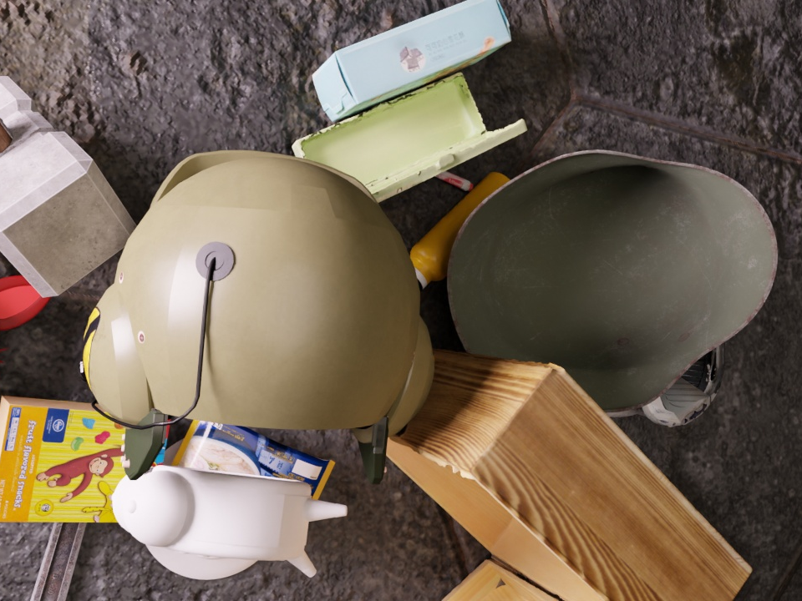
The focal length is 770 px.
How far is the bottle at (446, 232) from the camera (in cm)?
74.2
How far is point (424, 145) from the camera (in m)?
0.652
